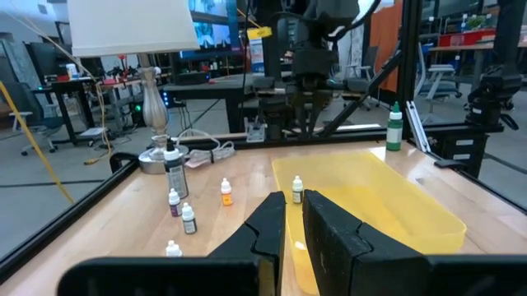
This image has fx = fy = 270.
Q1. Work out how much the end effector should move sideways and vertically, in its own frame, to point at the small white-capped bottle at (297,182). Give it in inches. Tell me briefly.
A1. Shift 1.7 inches to the right and 6.1 inches down.

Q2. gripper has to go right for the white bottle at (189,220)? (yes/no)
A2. No.

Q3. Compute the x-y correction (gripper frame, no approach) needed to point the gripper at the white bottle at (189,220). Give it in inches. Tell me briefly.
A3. You'd move 5.0 inches to the left and 7.2 inches down.

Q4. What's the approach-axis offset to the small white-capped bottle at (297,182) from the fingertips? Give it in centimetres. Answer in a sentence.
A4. The approach-axis offset between the TCP and the small white-capped bottle at (297,182) is 32.5 centimetres.

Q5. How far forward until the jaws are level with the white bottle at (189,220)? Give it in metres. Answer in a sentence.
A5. Counting only the direction the gripper points, the white bottle at (189,220) is ahead of the jaw tips by 0.245 metres.

